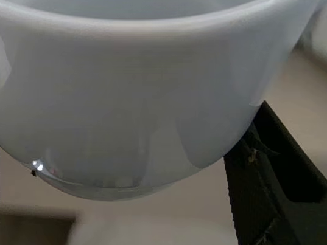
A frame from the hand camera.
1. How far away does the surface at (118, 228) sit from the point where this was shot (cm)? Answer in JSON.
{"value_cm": 53.8}
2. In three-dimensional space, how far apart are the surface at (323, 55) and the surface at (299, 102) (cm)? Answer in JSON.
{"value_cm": 8.3}
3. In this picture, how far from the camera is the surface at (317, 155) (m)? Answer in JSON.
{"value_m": 0.330}
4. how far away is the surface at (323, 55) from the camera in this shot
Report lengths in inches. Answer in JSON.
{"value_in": 17.1}
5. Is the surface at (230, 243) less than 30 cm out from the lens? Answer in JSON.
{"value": false}
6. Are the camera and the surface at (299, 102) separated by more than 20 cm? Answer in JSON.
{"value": true}
